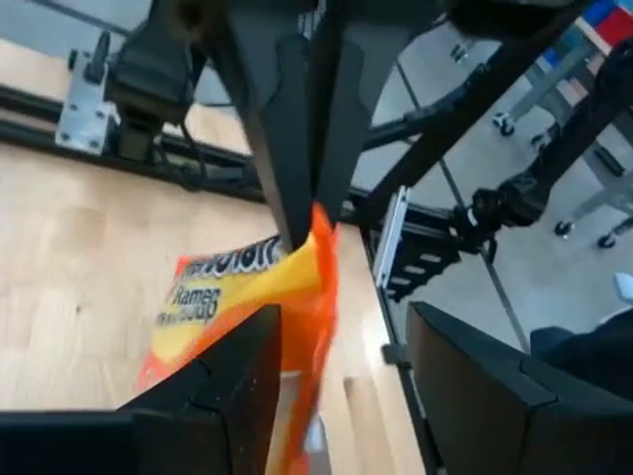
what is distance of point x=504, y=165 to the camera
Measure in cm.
360.4 centimeters
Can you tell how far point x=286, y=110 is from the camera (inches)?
4.1 inches
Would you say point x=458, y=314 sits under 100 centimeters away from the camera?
No
